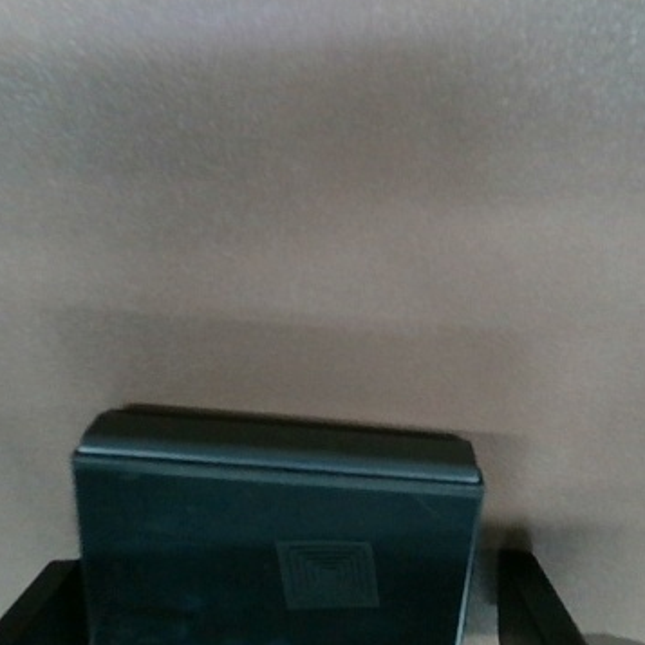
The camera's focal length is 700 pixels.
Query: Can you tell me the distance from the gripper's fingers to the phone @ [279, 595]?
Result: around 38 mm
